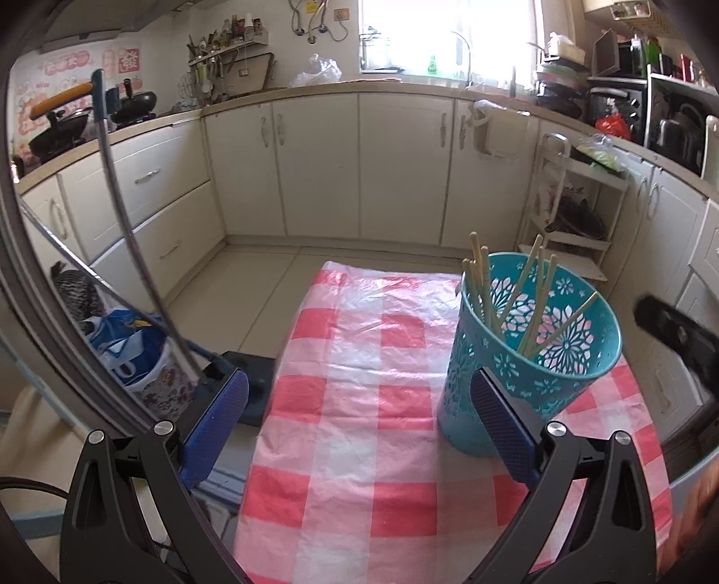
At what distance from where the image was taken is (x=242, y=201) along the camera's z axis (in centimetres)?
126.2

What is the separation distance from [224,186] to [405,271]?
991mm

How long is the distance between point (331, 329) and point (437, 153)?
3.088 feet

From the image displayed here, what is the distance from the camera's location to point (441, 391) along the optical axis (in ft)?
0.937

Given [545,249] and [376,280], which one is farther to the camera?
[545,249]

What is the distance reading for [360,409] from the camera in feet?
0.880

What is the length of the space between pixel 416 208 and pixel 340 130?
1.532 ft

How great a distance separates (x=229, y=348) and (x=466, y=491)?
901mm

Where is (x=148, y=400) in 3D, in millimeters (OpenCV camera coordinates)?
(-501, 259, 485)

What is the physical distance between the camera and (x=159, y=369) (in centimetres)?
50.3

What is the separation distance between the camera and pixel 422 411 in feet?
0.872

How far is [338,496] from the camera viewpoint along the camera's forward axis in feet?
0.636

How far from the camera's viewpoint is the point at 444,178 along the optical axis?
3.422ft

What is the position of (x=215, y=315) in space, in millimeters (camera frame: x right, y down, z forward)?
(-579, 96, 1022)

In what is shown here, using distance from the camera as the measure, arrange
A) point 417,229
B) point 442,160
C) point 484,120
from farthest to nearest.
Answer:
point 417,229 → point 442,160 → point 484,120

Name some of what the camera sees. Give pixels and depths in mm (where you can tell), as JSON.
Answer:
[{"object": "teal perforated basket", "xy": [535, 355]}, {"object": "blue bag", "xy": [130, 346], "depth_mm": 411}, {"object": "red-and-white checked cloth", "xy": [360, 404], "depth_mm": 273}, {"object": "mop handle", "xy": [122, 216]}]

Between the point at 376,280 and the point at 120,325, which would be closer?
the point at 376,280

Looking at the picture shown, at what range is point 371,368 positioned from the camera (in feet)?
1.019
